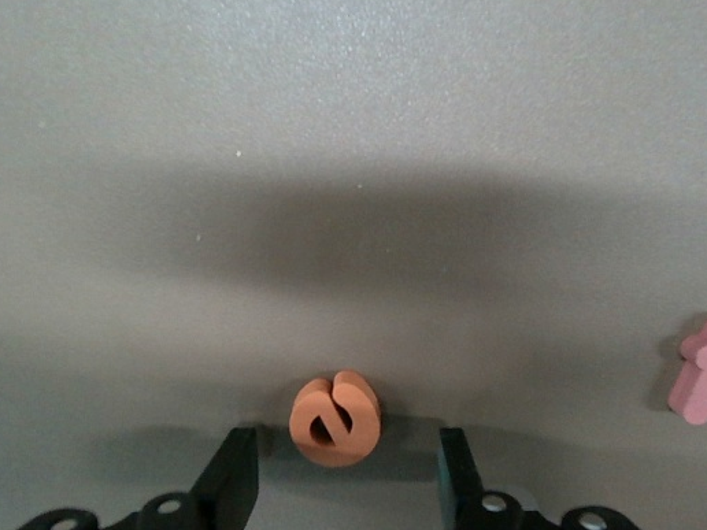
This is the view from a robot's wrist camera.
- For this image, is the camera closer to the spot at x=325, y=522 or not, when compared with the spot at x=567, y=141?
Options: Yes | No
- No
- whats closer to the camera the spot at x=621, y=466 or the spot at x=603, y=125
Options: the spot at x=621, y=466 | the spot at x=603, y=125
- the spot at x=603, y=125
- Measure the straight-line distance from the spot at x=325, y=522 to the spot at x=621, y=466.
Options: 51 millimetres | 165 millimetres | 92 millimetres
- 92 millimetres
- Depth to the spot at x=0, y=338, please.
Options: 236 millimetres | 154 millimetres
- 154 millimetres
